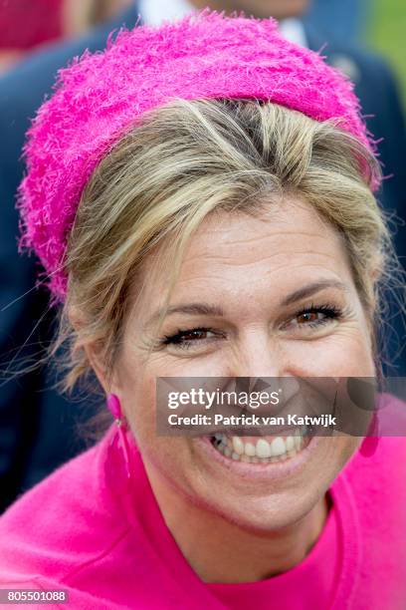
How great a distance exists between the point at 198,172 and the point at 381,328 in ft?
2.35

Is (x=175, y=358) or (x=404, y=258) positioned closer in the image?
(x=175, y=358)

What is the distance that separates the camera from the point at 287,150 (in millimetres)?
1838

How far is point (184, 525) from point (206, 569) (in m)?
0.11

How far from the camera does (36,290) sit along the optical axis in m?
3.06

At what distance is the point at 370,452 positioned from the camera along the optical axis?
2.11 m

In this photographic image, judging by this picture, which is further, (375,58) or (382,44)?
(382,44)

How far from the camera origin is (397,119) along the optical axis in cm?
366

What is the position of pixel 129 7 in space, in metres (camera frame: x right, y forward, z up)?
(-0.28, 3.47, 1.13)

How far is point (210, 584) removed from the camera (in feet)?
6.57

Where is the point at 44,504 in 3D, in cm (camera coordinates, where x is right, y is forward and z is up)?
(-37, 210, -46)

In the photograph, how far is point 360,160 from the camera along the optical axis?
2.04 m

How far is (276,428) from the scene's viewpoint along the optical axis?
68.7 inches

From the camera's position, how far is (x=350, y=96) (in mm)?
2107

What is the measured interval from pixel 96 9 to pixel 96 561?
138 inches

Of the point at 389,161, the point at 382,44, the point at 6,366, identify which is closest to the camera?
the point at 6,366

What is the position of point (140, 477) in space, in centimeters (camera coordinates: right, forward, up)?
(-14, 212, -40)

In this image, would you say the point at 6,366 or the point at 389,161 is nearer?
the point at 6,366

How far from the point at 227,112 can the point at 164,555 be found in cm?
95

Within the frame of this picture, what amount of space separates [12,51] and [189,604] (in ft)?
10.4

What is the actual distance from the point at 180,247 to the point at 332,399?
416mm

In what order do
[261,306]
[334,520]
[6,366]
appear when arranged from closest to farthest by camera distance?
[261,306] → [334,520] → [6,366]

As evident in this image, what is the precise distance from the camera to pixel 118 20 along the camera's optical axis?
137 inches
